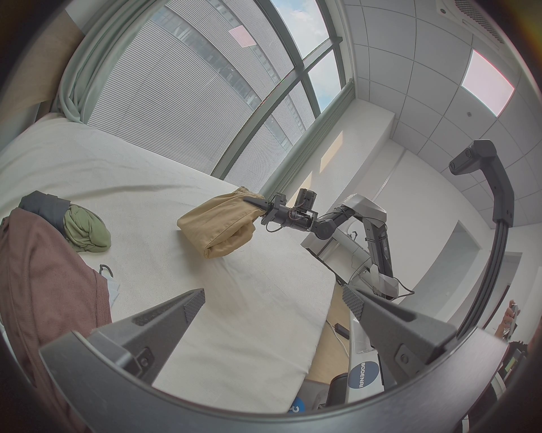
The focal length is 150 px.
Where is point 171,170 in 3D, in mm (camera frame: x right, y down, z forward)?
(-649, -302, 815)

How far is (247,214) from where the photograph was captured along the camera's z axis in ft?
1.19

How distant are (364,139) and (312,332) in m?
2.60

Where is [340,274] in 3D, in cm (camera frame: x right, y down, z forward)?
(134.2, 110.8, 253.1)

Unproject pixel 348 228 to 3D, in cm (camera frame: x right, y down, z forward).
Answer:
(143.5, 21.8, 251.9)

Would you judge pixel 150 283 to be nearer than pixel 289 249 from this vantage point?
Yes

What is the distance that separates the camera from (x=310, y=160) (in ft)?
7.45

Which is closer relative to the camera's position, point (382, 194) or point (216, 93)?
point (216, 93)

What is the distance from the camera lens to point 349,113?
2.06 meters

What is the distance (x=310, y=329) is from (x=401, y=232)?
9.254 ft

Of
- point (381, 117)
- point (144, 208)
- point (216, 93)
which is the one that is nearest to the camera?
point (144, 208)

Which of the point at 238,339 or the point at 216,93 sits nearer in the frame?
the point at 238,339

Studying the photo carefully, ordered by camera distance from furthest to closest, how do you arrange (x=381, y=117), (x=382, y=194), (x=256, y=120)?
(x=382, y=194)
(x=381, y=117)
(x=256, y=120)

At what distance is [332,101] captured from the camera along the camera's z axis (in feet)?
6.15

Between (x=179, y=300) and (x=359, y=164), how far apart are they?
2.47 m

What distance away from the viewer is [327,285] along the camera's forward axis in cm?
89.1

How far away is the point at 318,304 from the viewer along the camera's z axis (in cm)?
61.8

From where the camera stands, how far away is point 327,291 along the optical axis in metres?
0.80

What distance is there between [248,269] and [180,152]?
1210 mm

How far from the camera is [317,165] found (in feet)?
7.27

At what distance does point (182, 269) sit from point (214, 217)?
16.6 cm

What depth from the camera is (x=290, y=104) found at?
153.3 cm

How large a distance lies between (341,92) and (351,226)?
7.795 feet
